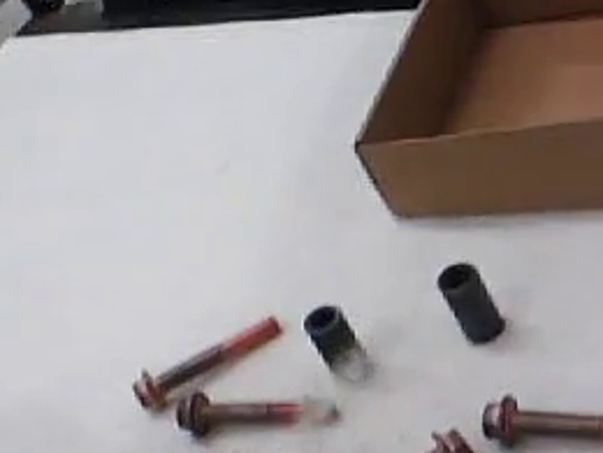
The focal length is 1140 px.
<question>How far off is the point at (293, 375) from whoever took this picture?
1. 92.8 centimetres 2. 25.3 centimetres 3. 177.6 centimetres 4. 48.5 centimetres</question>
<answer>4</answer>
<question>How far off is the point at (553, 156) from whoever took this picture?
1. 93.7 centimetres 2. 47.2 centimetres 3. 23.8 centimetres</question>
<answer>2</answer>
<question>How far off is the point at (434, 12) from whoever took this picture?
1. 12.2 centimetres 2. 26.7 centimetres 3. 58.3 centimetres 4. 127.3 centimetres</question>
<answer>3</answer>
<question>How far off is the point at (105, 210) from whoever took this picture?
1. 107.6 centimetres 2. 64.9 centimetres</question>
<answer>2</answer>
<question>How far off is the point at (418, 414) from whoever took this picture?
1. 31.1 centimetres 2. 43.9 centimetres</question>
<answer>2</answer>
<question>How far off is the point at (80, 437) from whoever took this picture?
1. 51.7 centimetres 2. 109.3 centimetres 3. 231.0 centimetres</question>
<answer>1</answer>
